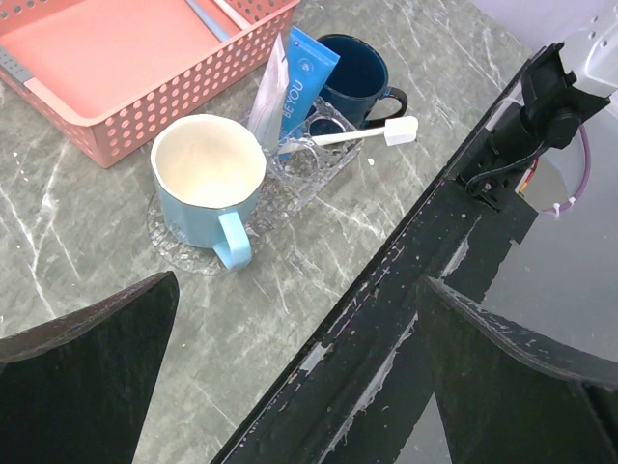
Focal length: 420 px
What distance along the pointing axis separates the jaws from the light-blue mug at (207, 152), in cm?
19.0 cm
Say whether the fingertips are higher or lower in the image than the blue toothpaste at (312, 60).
Lower
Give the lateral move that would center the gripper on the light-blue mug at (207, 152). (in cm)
8.4 cm to the left
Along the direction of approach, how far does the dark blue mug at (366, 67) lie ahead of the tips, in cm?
36.1 cm
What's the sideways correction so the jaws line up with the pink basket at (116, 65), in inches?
8.5 in to the left
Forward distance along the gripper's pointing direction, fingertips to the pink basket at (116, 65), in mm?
352 mm
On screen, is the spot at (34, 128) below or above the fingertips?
Above
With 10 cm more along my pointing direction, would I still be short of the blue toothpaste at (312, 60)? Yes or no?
Yes
